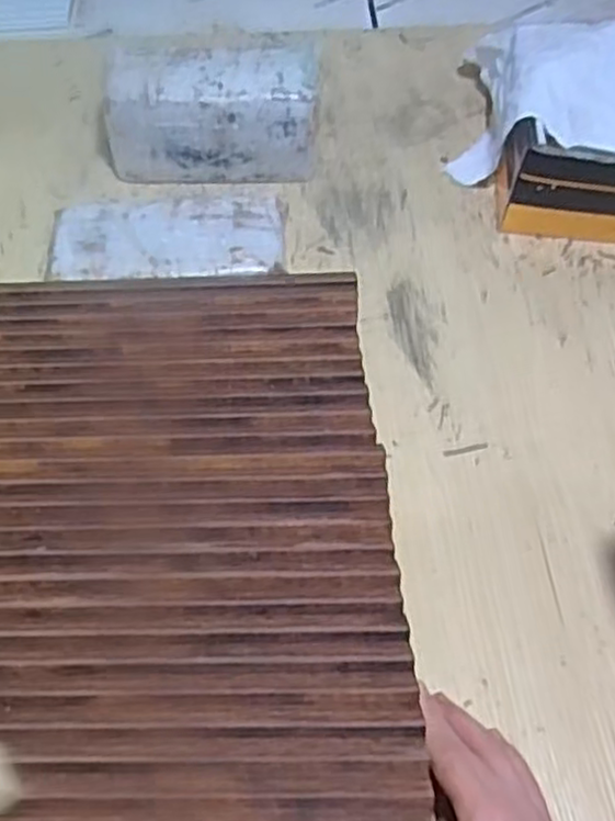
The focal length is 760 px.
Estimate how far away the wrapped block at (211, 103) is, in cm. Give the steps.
Endpoints: (103, 113), (316, 109)
Physical size ≈ 22.0 cm
Size in pixels = sqrt((316 - 103)^2 + (113 - 109)^2) = 213 px
Depth = focal length * physical size / size in pixels = 760 * 22.0 / 213 = 78.5 cm
